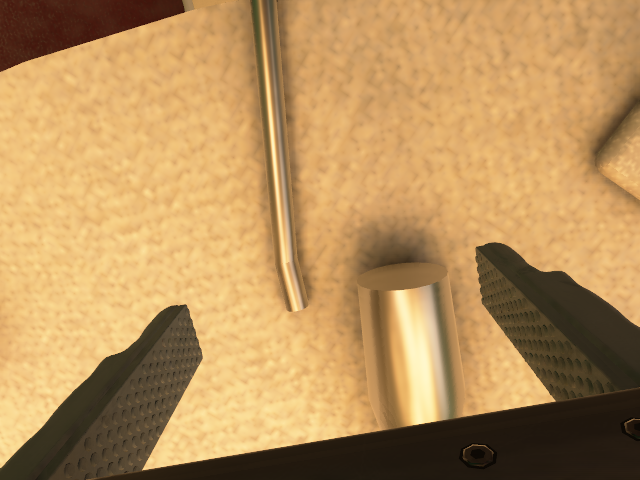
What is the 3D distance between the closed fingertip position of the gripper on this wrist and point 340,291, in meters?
0.112

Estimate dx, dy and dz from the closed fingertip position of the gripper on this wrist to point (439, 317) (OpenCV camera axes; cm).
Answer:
(5.7, 1.5, 6.4)

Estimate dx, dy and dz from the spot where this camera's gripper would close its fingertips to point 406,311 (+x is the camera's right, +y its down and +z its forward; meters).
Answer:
(0.039, 0.012, 0.059)

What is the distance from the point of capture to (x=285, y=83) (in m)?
0.266

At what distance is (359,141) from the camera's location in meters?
0.272

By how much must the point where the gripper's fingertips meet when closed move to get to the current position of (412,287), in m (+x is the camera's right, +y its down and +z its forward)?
(0.042, -0.001, 0.059)

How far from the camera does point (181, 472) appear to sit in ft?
0.238

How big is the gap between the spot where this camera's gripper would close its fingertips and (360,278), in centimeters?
8.9

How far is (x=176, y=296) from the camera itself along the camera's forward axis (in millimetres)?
300

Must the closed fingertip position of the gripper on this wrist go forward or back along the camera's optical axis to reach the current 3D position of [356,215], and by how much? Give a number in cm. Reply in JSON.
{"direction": "forward", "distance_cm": 9.9}

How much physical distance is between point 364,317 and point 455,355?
2.07 inches

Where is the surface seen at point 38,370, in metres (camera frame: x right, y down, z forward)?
(-0.186, 0.086, 0.317)

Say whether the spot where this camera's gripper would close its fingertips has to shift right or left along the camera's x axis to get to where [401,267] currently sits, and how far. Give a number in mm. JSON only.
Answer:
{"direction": "right", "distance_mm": 42}

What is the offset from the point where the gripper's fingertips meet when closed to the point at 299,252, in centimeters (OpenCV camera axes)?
(-1.8, -1.7, 10.6)

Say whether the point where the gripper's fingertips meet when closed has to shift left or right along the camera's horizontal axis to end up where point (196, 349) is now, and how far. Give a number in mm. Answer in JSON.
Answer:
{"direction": "left", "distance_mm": 53}

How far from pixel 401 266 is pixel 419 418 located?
8.4 cm

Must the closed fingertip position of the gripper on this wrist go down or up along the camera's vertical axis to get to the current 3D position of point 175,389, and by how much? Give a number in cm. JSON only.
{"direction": "down", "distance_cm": 2.5}

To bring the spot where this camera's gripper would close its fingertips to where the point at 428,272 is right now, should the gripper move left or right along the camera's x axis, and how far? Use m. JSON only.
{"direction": "right", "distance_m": 0.054}

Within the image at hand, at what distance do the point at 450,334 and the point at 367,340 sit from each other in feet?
0.145

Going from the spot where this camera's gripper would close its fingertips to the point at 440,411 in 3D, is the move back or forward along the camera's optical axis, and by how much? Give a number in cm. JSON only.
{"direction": "forward", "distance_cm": 6.9}
